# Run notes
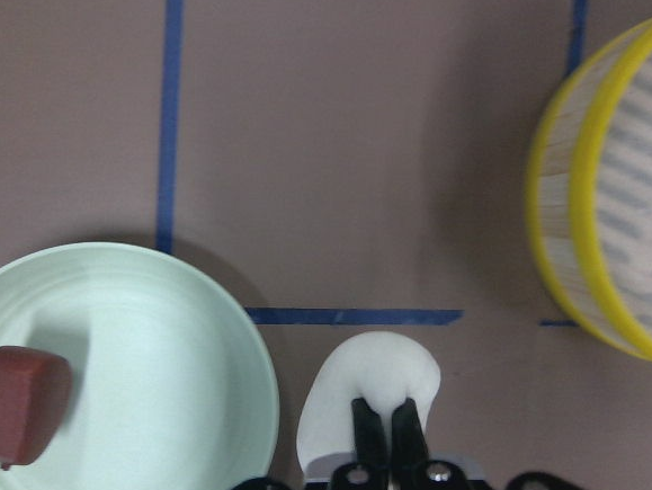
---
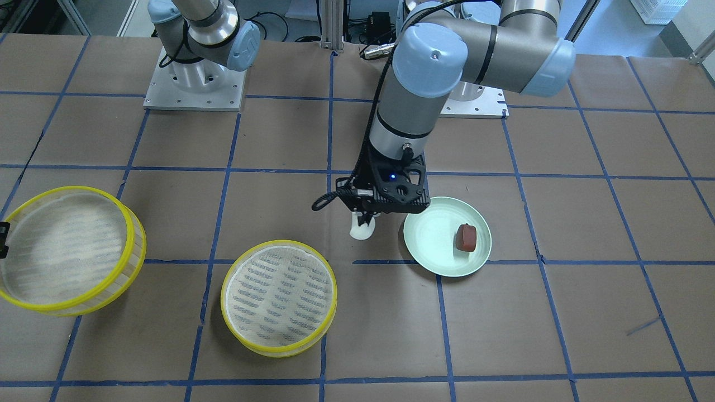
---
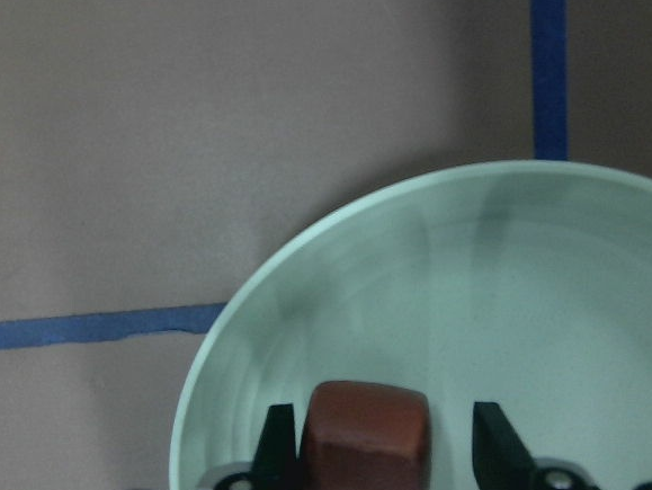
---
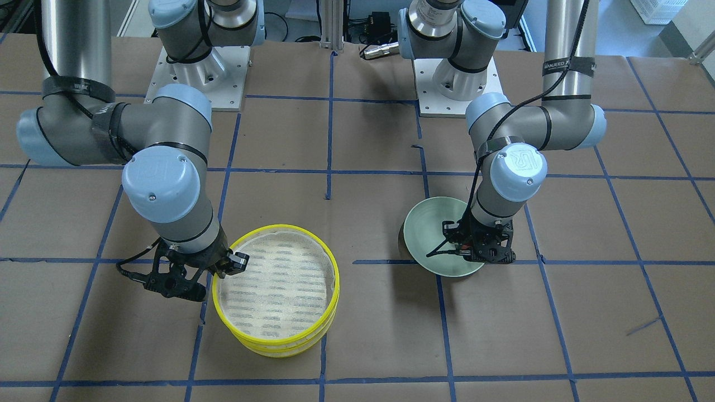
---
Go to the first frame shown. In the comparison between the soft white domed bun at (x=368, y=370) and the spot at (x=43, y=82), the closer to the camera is the soft white domed bun at (x=368, y=370).
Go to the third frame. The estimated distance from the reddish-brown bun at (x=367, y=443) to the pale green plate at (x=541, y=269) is 74 mm.
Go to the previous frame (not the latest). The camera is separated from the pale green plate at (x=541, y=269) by 156 mm.
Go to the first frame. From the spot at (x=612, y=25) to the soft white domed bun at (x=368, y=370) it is 285 mm.
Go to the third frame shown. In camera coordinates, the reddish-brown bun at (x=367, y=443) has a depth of 131 mm.
